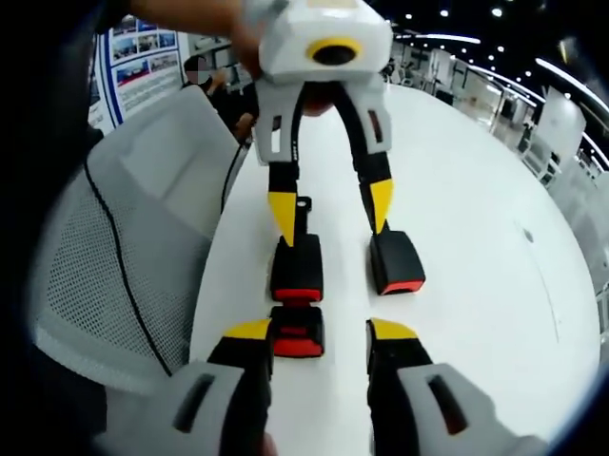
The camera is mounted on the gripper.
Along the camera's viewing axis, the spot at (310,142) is 40.6 centimeters out.
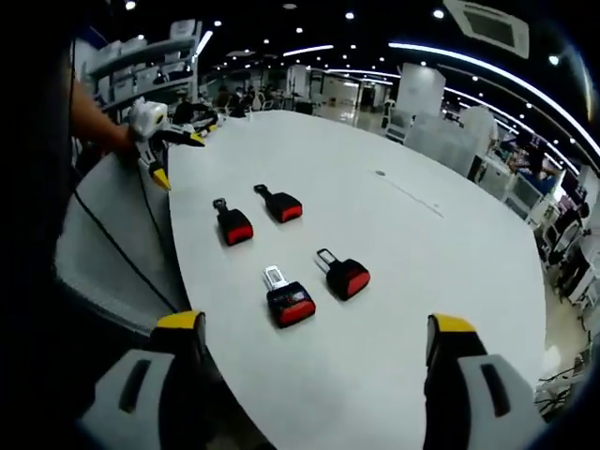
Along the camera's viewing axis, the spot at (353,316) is 23.9 centimeters out.
